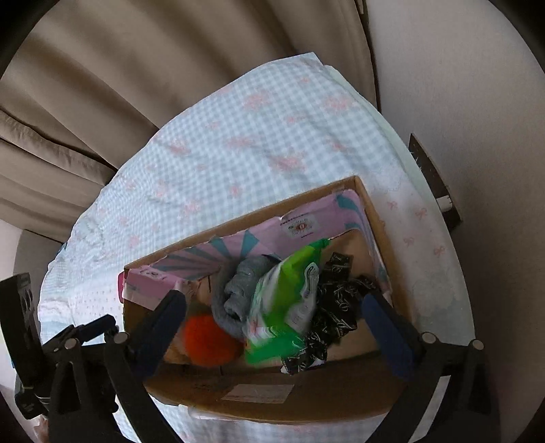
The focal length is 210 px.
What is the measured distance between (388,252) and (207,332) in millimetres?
197

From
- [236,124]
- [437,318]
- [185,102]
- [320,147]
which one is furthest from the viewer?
[185,102]

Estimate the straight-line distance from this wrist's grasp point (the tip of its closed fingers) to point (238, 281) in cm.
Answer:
7.5

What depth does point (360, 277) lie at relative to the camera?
18.9 centimetres

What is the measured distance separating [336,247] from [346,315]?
0.08m

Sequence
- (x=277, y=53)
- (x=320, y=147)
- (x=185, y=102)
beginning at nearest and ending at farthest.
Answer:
(x=320, y=147) < (x=277, y=53) < (x=185, y=102)

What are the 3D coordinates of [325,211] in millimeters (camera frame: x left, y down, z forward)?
(-44, -14, 167)

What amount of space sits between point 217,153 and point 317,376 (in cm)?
35.9

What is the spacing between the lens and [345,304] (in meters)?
0.16

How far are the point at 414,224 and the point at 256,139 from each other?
0.26m

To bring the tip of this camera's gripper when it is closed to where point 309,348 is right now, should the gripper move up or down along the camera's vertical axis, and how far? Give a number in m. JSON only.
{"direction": "down", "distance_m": 0.067}

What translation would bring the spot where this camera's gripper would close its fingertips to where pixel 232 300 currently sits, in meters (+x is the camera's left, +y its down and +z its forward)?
(0.038, 0.031, 0.056)

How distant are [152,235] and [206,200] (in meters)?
0.15

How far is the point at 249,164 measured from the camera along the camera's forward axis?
0.31 metres

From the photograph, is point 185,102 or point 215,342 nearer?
point 215,342

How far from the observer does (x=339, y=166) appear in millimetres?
251

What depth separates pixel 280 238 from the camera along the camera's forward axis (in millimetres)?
194

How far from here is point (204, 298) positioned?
0.863 ft

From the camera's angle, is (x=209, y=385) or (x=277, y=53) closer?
(x=209, y=385)

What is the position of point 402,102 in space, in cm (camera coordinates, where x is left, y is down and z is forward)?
(-31.2, -29.9, 36.0)

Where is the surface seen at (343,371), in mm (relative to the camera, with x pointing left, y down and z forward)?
(-67, 134, 154)

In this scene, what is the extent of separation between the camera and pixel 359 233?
0.679 ft

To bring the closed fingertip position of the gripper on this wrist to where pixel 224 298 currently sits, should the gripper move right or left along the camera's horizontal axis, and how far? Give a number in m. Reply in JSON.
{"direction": "left", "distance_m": 0.047}

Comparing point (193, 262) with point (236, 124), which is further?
point (236, 124)

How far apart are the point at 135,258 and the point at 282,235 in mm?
366

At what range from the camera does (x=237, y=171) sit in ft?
1.05

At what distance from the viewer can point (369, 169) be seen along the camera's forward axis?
0.23 m
